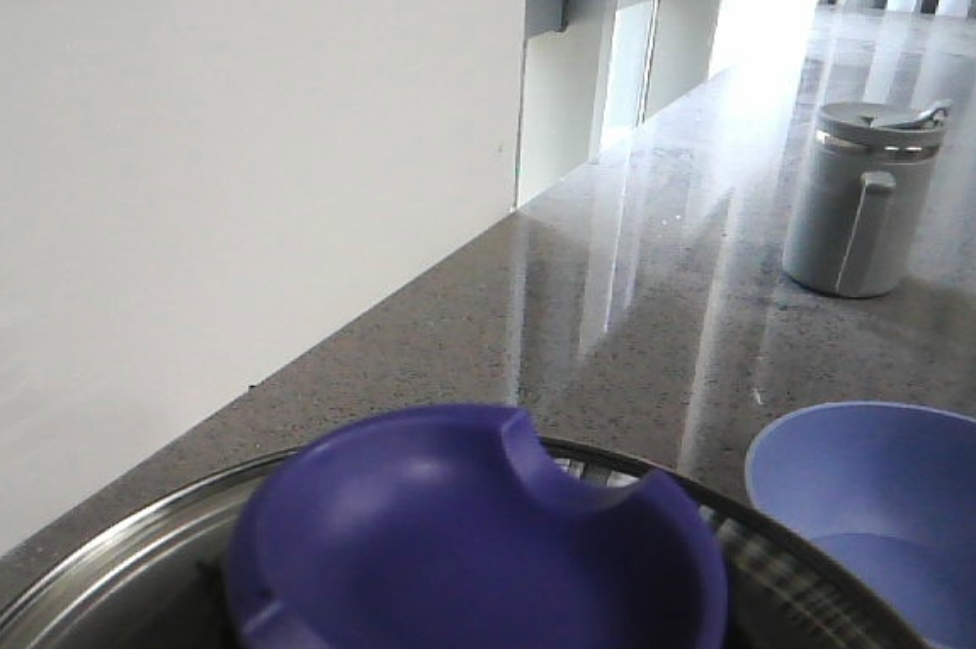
Q: Looking at this photo, what's the depth of the grey jug?
A: 56.5 cm
Q: How long is the grey jug physically?
A: 14.3 cm
